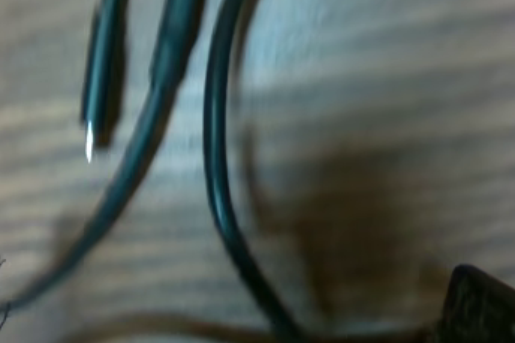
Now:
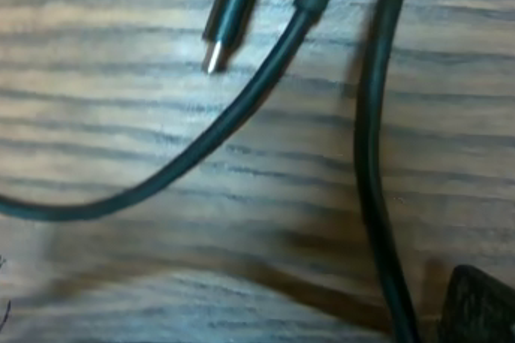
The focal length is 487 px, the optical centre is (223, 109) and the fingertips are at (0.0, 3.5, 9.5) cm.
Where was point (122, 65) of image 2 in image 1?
[18, 162]
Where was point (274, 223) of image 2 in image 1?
[186, 278]
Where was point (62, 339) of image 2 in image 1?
out of view
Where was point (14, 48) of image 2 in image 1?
out of view
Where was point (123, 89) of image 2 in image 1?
[25, 184]
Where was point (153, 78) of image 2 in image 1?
[49, 168]
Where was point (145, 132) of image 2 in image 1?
[52, 219]
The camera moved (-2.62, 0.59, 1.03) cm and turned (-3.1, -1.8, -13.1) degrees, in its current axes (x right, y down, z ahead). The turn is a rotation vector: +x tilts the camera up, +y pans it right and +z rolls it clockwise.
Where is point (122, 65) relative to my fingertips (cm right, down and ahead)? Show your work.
Match in image 1: (18, 162)
Lens distortion: small
Corrected for the turn = (18, 162) rotated by (3.1, 1.8, 13.1) degrees = (32, 90)
Parallax in x = 32 - 122 = -90 px
Pixels from centre = 32 - 223 = -191 px
Depth = (focal length * move right - pixels from centre * move ahead) / parallax = (487 * (-2.62) - (-191) * 1.03) / (-90) = (-1275.94 - (-196.73)) / (-90) = -1079.21 / (-90) = 12.0 cm
Right of the camera = (x - centre x) * depth / focal length = (122 - 223) * 12.0 / 487 = -2.5 cm
Down from the camera = (y - centre y) * depth / focal length = (65 - 109) * 12.0 / 487 = -1.1 cm
From the fingertips = (right, down, depth) - fingertips = (-2.5, -1.1, 12.0) - (0.0, 3.5, 9.5) = (-2.5, -4.6, 2.5) cm
Between the fingers? no
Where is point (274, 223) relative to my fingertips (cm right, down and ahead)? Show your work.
Match in image 1: (186, 278)
Lens distortion: small
Corrected for the turn = (186, 278) rotated by (3.1, 1.8, 13.1) degrees = (168, 238)
Parallax in x = 168 - 274 = -106 px
Pixels from centre = 168 - 223 = -55 px
Depth = (focal length * move right - pixels from centre * move ahead) / parallax = (487 * (-2.62) - (-55) * 1.03) / (-106) = (-1275.94 - (-56.65)) / (-106) = -1219.29 / (-106) = 11.5 cm
Right of the camera = (x - centre x) * depth / focal length = (274 - 223) * 11.5 / 487 = 1.2 cm
Down from the camera = (y - centre y) * depth / focal length = (223 - 109) * 11.5 / 487 = 2.7 cm
From the fingertips = (right, down, depth) - fingertips = (1.2, 2.7, 11.5) - (0.0, 3.5, 9.5) = (1.2, -0.8, 2.0) cm
Between the fingers? no
